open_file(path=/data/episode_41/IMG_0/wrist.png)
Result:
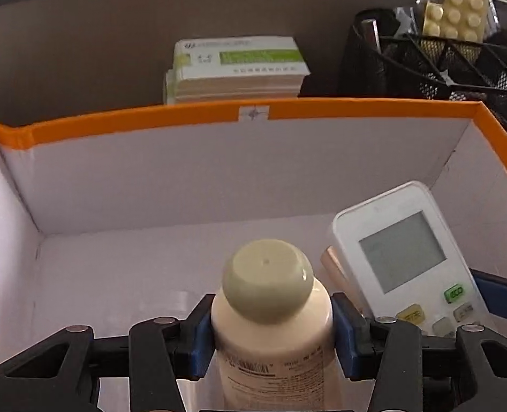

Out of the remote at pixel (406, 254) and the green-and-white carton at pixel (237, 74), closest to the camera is the remote.
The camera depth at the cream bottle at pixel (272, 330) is 11.2 cm.
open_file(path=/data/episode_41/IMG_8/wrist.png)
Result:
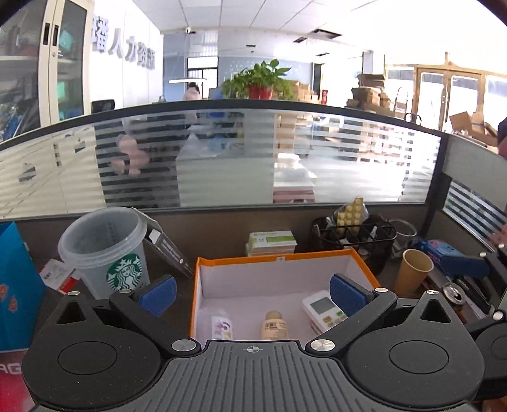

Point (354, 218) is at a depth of 52.4 cm.
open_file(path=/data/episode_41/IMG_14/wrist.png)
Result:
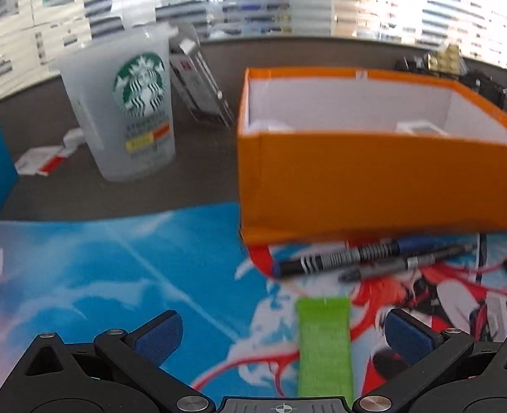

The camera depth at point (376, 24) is 42.4 cm.
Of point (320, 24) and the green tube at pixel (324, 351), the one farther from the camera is point (320, 24).
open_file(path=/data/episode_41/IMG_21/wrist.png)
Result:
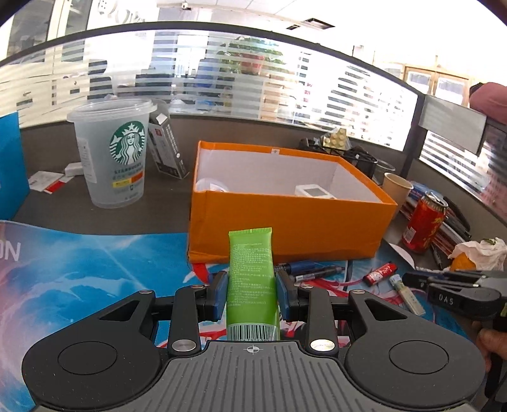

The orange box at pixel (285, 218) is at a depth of 27.5 cm.
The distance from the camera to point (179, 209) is 39.7 cm.
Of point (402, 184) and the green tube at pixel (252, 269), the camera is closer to the green tube at pixel (252, 269).
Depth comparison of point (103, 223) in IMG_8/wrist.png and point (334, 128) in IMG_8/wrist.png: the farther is point (334, 128) in IMG_8/wrist.png.
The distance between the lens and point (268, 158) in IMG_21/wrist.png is 43.6 cm.
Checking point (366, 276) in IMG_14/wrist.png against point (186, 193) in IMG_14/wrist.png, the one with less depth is point (366, 276) in IMG_14/wrist.png.
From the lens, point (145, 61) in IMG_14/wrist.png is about 29.9 cm away.
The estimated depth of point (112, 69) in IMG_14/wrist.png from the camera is 28.2 cm.
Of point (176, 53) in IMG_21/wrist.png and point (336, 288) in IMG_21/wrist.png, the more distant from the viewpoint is point (176, 53) in IMG_21/wrist.png.
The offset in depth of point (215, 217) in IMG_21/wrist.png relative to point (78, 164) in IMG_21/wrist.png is -18.6 cm.
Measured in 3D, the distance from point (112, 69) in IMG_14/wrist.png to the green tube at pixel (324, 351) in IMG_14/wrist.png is 32.1 cm.
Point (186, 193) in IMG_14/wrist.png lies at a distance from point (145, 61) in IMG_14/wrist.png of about 15.6 cm.
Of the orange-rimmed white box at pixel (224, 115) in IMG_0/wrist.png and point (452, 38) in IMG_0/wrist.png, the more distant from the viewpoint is point (452, 38) in IMG_0/wrist.png.
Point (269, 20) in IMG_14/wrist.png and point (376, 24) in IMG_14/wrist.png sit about 17.3 cm from each other.
